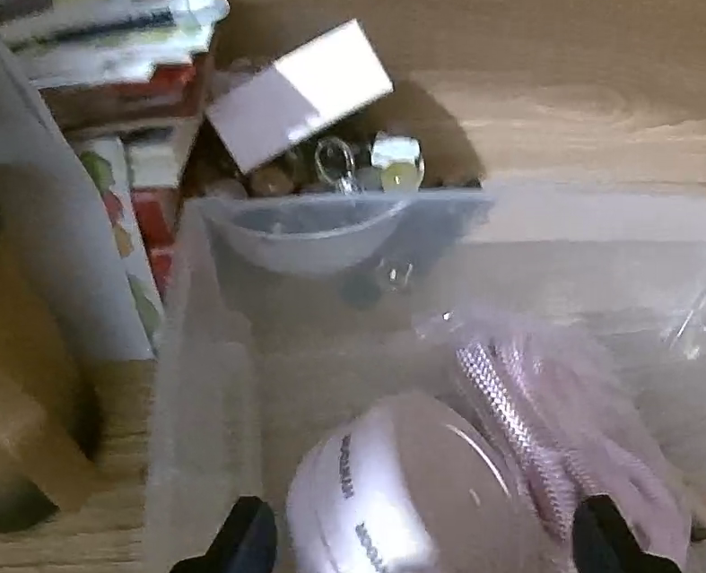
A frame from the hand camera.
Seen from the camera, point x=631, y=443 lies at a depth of 16.8 centimetres.
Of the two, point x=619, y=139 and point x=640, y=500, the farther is point x=619, y=139.
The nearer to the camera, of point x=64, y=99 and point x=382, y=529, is point x=382, y=529.
